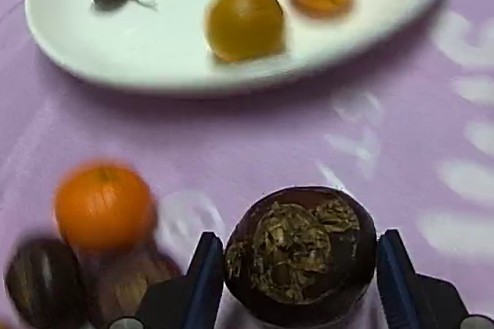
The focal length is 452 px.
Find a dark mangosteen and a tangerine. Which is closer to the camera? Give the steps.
Dark mangosteen: pixel (301, 257), depth ≈ 10.9 cm
Tangerine: pixel (103, 205), depth ≈ 14.7 cm
Comparison: 10.9 < 14.7
Closer: dark mangosteen
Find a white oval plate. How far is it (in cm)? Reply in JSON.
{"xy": [164, 52], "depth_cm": 21.7}
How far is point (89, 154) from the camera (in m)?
0.192
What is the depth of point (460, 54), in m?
0.209
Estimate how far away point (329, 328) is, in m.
0.143
